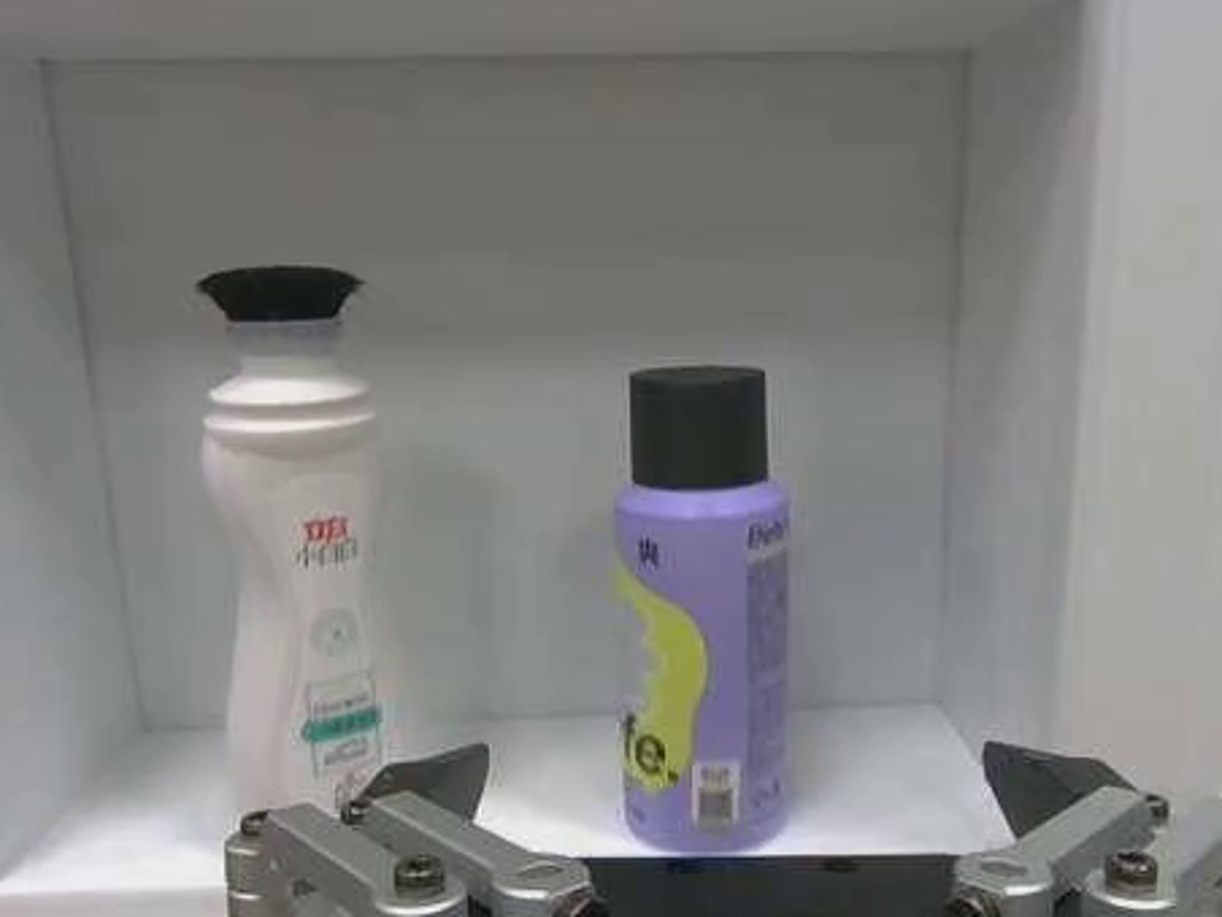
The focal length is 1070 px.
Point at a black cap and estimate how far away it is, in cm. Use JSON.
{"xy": [698, 423], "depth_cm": 26.3}
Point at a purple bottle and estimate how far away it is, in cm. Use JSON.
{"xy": [698, 520], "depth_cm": 26.2}
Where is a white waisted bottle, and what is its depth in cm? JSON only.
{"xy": [290, 426], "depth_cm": 24.1}
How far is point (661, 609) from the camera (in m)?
0.267
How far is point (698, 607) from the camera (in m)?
0.266
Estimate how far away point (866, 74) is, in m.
0.301
